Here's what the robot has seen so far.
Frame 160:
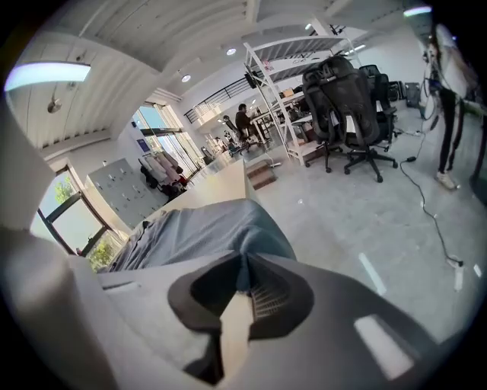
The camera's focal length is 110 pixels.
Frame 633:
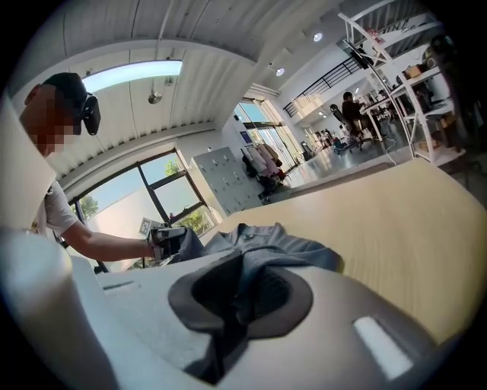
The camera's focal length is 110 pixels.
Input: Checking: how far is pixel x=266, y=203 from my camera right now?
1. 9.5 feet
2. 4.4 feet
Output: 1
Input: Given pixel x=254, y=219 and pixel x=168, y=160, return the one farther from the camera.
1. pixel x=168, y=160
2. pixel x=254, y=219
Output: 1
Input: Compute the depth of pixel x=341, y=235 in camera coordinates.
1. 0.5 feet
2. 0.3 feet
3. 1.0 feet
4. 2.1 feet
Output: 1
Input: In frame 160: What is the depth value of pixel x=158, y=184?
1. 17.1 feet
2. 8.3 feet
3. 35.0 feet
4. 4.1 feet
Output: 2
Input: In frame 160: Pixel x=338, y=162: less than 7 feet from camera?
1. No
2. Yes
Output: 2
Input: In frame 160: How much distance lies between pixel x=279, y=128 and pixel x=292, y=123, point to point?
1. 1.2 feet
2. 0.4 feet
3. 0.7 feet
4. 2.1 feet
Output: 4
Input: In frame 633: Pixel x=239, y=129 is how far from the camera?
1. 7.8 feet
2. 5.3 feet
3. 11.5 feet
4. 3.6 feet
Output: 3
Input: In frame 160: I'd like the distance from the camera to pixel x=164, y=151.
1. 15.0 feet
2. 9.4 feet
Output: 2
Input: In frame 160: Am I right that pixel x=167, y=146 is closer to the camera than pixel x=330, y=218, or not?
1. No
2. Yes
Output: 1
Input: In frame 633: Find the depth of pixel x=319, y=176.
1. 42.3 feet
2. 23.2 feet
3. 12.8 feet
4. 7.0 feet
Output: 4
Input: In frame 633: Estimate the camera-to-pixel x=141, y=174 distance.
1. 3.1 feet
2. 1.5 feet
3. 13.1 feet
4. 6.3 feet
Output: 4
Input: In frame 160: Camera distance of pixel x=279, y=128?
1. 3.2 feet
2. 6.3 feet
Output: 2
